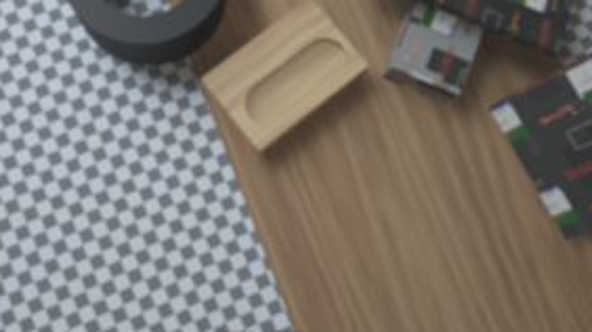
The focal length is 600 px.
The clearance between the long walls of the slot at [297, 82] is 1.3 inches.
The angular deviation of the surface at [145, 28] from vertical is 90 degrees.
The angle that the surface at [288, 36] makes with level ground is 0 degrees.
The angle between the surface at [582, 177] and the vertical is 48 degrees.
